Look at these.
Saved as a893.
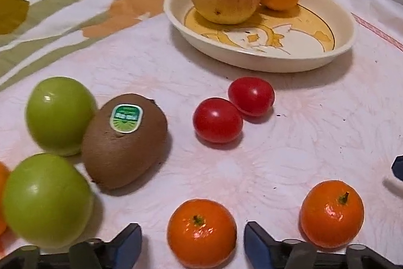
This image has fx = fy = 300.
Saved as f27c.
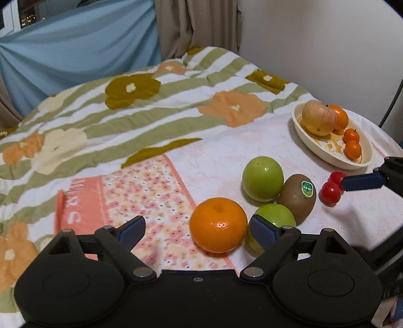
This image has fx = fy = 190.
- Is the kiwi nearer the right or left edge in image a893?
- left
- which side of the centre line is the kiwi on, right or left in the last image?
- right
